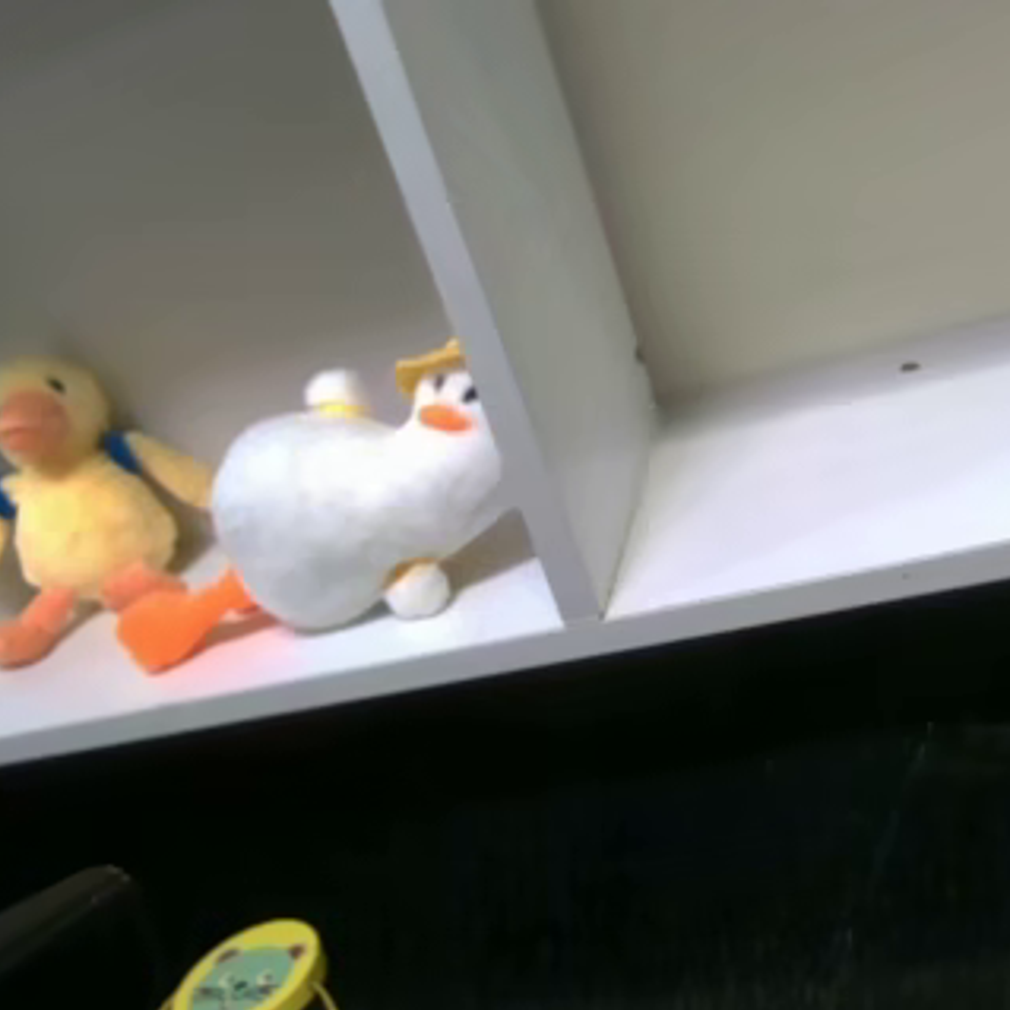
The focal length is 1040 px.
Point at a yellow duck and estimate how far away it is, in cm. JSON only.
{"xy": [96, 527], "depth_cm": 44.5}
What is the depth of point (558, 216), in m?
0.37
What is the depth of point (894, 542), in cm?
31.3
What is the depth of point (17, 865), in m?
0.47
